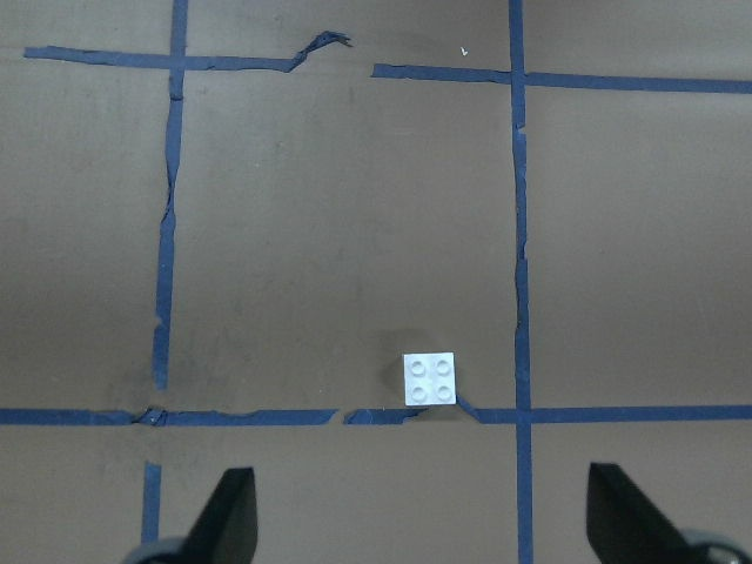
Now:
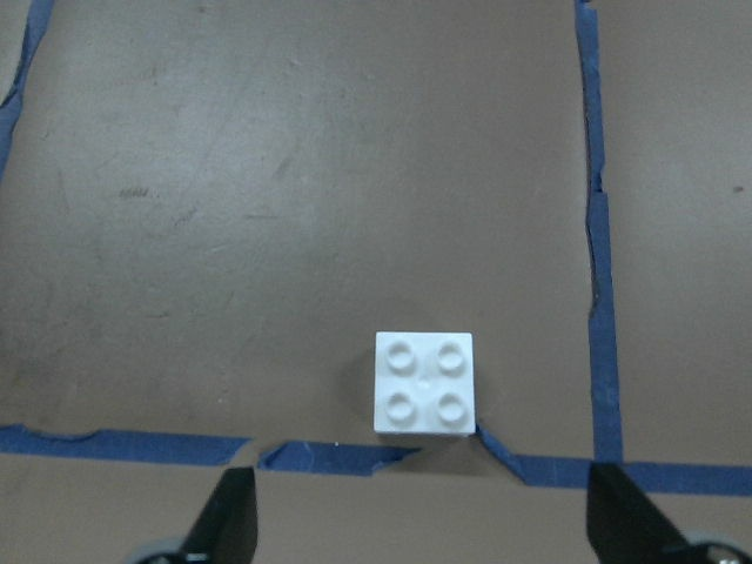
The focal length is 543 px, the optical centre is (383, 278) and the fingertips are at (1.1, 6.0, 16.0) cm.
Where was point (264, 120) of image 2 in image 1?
[326, 222]
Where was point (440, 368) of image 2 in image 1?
[437, 372]
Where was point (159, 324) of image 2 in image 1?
[281, 350]
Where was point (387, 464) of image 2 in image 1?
[410, 418]
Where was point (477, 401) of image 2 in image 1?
[456, 385]
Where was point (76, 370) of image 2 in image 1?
[240, 378]
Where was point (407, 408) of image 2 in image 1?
[422, 394]
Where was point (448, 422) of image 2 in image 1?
[442, 399]
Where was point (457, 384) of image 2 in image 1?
[446, 380]
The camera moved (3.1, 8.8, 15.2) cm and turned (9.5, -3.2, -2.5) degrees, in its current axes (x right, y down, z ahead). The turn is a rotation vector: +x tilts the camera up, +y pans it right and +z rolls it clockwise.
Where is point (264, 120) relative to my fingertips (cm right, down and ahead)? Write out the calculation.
Same point in image 1: (326, 222)
Lens distortion: small
Without the rotation = (326, 222) rotated by (-9.5, 3.2, 2.5) degrees = (357, 311)
Disparity in y = 311 - 120 = 191 px
Pixels from centre = 311 - 278 = 33 px
Depth = (focal length · move down - pixels from centre · move ahead) / disparity = (543 · 8.8 - 33 · 15.2) / 191 = (4778.4 - 501.6) / 191 = 4276.8 / 191 = 22.4 cm
Right of the camera = (x - centre x) · depth / focal length = (264 - 383) · 22.4 / 543 = -4.9 cm
Down from the camera = (y - centre y) · depth / focal length = (120 - 278) · 22.4 / 543 = -6.5 cm
From the fingertips = (right, down, depth) - fingertips = (-4.9, -6.5, 22.4) - (1.1, 6.0, 16.0) = (-6.0, -12.5, 6.4) cm
Between the fingers? no
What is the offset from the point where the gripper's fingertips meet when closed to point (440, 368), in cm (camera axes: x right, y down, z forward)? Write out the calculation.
Same point in image 1: (437, 372)
Lens distortion: small
Without the rotation = (437, 372) rotated by (-9.5, 3.2, 2.5) degrees = (465, 473)
Disparity in y = 473 - 368 = 105 px
Pixels from centre = 473 - 278 = 195 px
Depth = (focal length · move down - pixels from centre · move ahead) / disparity = (543 · 8.8 - 195 · 15.2) / 105 = (4778.4 - 2964) / 105 = 1814.4 / 105 = 17.3 cm
Right of the camera = (x - centre x) · depth / focal length = (440 - 383) · 17.3 / 543 = 1.8 cm
Down from the camera = (y - centre y) · depth / focal length = (368 - 278) · 17.3 / 543 = 2.9 cm
From the fingertips = (right, down, depth) - fingertips = (1.8, 2.9, 17.3) - (1.1, 6.0, 16.0) = (0.7, -3.1, 1.3) cm
Between the fingers? no
